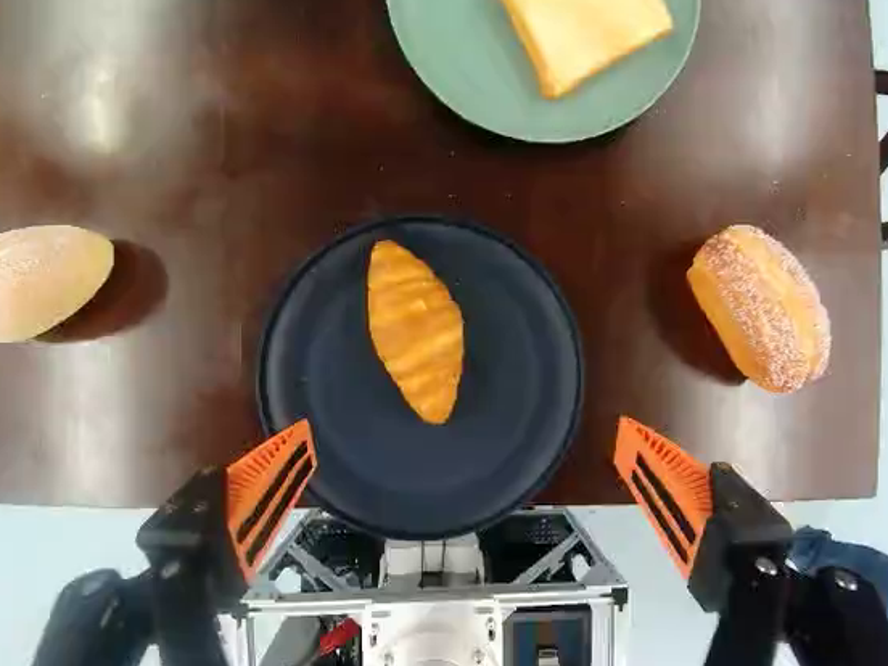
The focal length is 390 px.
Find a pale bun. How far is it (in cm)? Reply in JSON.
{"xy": [34, 282], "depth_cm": 26.3}
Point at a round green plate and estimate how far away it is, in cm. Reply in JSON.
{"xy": [436, 61], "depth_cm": 31.1}
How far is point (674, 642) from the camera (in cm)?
108.9
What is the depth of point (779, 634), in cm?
9.0
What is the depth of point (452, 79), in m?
0.313
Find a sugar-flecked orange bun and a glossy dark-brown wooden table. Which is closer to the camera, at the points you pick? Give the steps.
Sugar-flecked orange bun: pixel (760, 306), depth ≈ 27.8 cm
Glossy dark-brown wooden table: pixel (176, 383), depth ≈ 31.7 cm
Depths: 27.8 < 31.7
Answer: sugar-flecked orange bun
